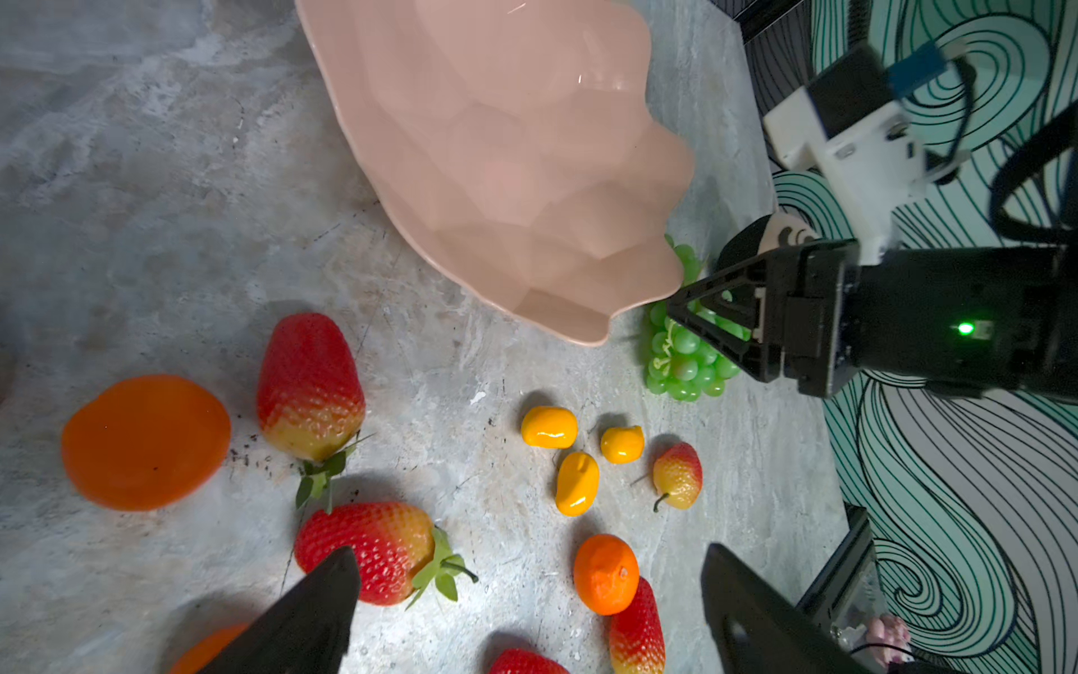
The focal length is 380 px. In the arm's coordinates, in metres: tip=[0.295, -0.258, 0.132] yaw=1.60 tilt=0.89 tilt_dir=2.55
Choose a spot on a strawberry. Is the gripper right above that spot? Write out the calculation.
Strawberry: pixel (368, 551)
Going straight down, the gripper lands at: (406, 502)
Offset right in the picture ≈ -0.016 m
Offset up in the picture ≈ -0.016 m
Picture right, in the arm's axes = (cos(yaw), sin(yaw)) = (cos(1.60), sin(1.60)) = (-0.029, 1.000)
Picture up, in the arm's axes = (-sin(yaw), cos(yaw)) = (-1.000, -0.029)
Move = offset right · picture right + offset up · picture up = -0.016 · (-0.029, 1.000) + (-0.016) · (-1.000, -0.029) = (0.016, -0.016) m
Goal = tip + move = (0.295, -0.258) + (0.016, -0.016) = (0.311, -0.274) m
Length of the move = √(0.016² + (-0.016)²) = 0.023 m
Lined up (within 0.02 m)? 0.023 ≥ 0.02, so no
